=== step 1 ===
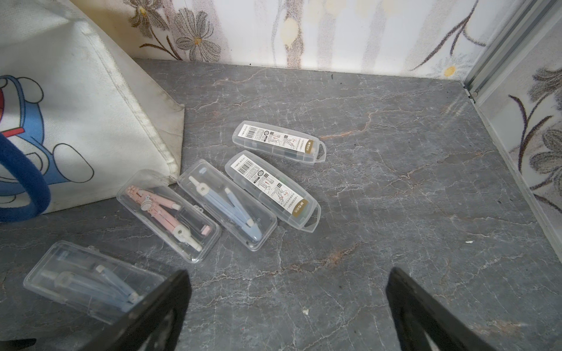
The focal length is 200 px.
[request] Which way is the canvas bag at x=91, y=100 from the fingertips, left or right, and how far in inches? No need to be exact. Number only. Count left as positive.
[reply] 8
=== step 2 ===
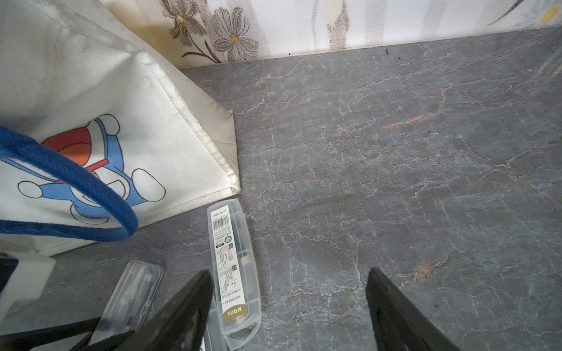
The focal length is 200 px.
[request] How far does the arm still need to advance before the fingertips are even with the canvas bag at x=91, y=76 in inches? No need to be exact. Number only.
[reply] 4
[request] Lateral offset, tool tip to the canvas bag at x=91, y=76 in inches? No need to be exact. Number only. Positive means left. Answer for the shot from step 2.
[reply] 6
